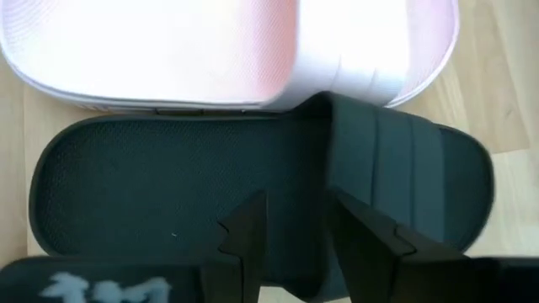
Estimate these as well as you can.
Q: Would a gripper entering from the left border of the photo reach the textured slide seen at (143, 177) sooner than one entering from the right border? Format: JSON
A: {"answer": "yes"}
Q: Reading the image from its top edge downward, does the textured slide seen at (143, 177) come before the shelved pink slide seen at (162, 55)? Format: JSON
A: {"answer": "no"}
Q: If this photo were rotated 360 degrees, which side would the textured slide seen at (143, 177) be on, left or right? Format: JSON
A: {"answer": "left"}
